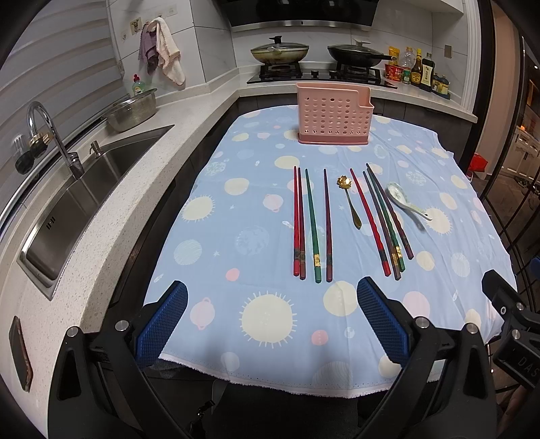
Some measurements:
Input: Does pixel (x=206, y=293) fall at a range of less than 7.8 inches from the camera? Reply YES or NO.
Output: NO
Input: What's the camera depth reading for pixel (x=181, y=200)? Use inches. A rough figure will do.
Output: It's roughly 17 inches from the lens.
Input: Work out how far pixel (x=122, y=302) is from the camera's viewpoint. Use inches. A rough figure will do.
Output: Roughly 9 inches from the viewpoint.
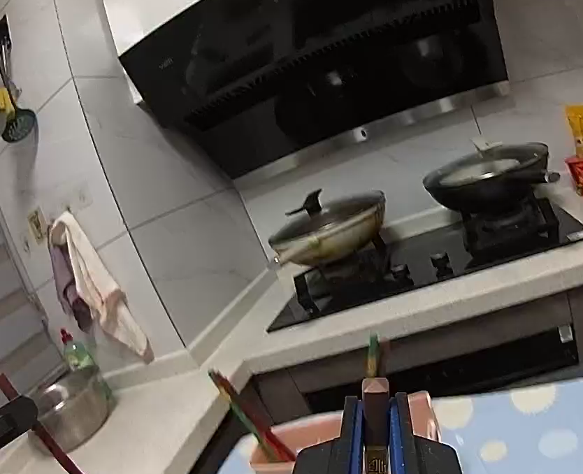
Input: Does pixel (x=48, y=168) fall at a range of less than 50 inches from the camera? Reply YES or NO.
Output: YES
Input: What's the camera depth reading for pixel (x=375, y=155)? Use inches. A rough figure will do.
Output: It's roughly 51 inches from the lens.
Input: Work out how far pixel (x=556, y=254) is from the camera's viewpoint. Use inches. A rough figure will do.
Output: Roughly 28 inches from the viewpoint.
